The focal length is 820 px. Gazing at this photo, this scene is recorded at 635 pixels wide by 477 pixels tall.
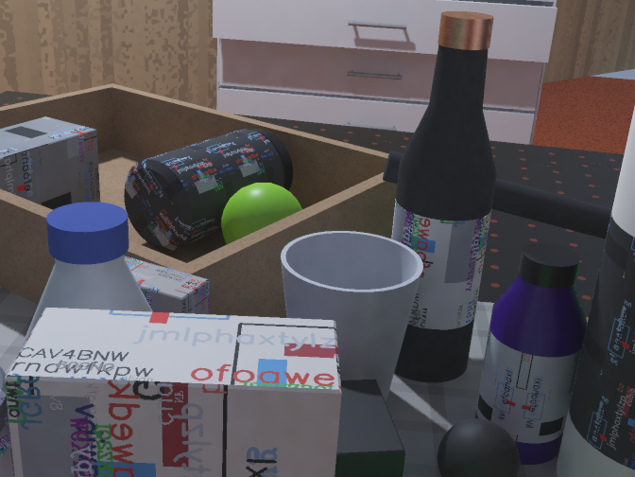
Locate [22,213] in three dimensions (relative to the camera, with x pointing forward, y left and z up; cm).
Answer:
(58.2, 21.2, 1.8)

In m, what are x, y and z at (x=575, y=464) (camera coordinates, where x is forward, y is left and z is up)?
(0.441, -0.137, -0.119)

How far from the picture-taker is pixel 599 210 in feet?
1.916

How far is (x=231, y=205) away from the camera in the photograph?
2.150ft

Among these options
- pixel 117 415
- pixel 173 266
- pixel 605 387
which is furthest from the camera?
pixel 173 266

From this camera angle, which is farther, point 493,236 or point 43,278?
point 493,236

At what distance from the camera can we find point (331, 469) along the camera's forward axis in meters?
0.233

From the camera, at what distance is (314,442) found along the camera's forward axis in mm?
229

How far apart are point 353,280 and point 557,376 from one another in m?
0.142

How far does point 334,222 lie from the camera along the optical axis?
0.628 metres

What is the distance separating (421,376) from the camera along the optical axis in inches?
21.33

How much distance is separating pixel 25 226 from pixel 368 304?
0.275 metres

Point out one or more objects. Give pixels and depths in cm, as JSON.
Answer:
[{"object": "bottle", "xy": [534, 352], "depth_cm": 44.4}, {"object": "jar", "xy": [200, 185], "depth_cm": 66.7}, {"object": "cup", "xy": [354, 311], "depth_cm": 45.6}, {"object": "box", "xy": [367, 433], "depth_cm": 40.3}]

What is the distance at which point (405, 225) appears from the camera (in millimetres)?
512

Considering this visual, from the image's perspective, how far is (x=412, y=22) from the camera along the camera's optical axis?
80.66 inches

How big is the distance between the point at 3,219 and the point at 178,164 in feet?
0.470

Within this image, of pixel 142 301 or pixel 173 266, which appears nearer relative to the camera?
pixel 142 301

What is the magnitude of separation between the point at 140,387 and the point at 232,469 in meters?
0.037
